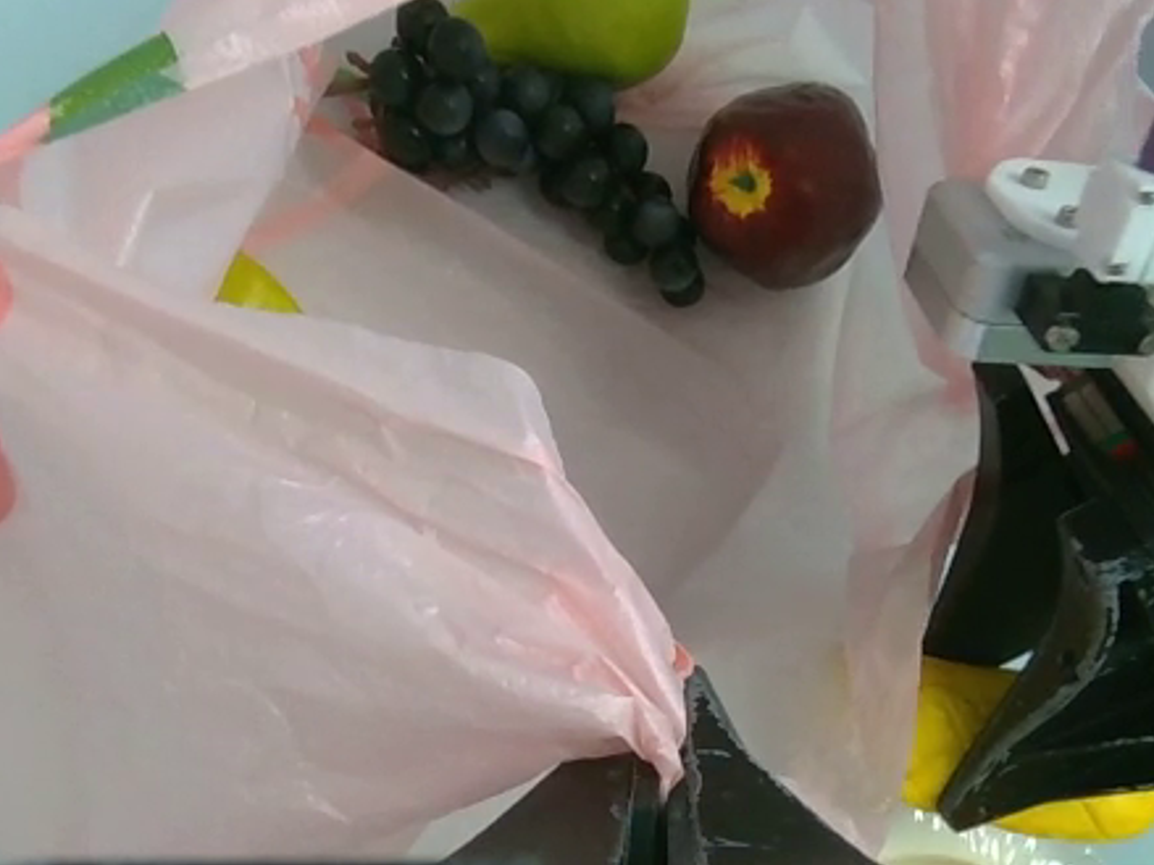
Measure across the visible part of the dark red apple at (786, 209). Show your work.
Actual size ≈ 6.9 cm
Edge pixels: (763, 91), (801, 285)
Apparent size = √((801 − 763)² + (285 − 91)²) = 198 px
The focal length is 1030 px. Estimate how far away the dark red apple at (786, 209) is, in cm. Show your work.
Distance = focal length × actual size ÷ apparent size = 1030 × 6.9 ÷ 198 = 35.9 cm
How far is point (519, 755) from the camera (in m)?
0.119
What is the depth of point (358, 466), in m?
0.126
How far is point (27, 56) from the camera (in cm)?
32.4
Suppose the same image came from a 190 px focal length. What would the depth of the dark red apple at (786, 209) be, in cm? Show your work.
Distance = focal length × actual size ÷ apparent size = 190 × 6.9 ÷ 198 = 6.6 cm
